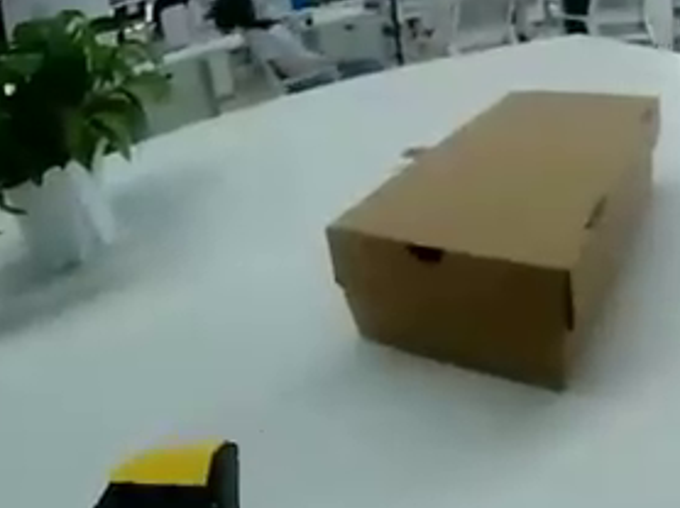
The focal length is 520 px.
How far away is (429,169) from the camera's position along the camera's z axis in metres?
0.37

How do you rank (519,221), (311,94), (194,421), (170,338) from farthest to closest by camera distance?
(311,94) > (170,338) > (194,421) > (519,221)

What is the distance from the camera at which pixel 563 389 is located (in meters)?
0.27

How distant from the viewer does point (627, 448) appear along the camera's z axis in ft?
0.74

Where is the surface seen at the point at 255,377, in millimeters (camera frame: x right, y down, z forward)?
(-64, 87, 366)

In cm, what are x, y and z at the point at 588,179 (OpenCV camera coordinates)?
(15.5, -4.7, 29.8)

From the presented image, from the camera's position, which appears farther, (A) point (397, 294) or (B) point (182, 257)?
(B) point (182, 257)

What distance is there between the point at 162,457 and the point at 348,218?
0.24m

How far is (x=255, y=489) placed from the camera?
0.28 m

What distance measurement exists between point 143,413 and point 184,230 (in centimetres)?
30.2

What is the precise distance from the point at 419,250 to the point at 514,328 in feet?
0.22

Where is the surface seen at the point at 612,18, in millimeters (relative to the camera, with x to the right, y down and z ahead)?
(1606, -1490, 2655)

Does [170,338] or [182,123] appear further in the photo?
[182,123]

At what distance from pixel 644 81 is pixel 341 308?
0.69 meters

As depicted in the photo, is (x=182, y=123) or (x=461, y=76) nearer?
(x=461, y=76)

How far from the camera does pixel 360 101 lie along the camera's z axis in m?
0.95

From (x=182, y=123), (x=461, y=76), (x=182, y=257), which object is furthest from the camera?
(x=182, y=123)

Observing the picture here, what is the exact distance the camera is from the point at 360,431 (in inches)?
11.74

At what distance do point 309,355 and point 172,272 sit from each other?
23.8cm

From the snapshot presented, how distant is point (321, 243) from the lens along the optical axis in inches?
19.94

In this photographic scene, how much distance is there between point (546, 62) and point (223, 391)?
92.0 centimetres

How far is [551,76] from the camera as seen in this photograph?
33.52 inches

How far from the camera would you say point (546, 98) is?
0.45 m
